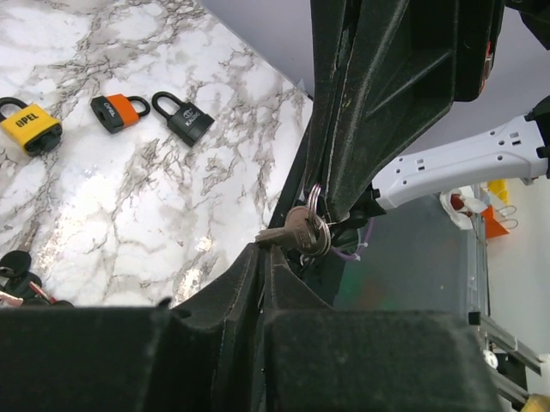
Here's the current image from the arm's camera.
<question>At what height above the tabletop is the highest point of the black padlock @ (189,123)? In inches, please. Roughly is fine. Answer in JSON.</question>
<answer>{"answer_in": 1}</answer>
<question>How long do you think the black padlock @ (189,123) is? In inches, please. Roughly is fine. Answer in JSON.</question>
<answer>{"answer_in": 4}</answer>
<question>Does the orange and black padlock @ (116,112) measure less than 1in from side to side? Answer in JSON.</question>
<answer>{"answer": false}</answer>
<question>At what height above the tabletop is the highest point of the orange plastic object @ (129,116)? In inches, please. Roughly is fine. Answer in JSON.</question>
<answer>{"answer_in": 1}</answer>
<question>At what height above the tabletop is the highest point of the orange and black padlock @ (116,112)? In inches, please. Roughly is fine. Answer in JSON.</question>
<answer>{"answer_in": 1}</answer>
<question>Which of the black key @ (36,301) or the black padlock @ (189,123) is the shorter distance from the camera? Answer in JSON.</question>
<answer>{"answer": "black key"}</answer>
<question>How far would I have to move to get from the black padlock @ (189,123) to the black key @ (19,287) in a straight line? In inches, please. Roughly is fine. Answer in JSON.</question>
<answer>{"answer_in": 11}</answer>
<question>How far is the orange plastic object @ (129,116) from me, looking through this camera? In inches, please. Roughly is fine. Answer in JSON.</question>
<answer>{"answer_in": 17}</answer>
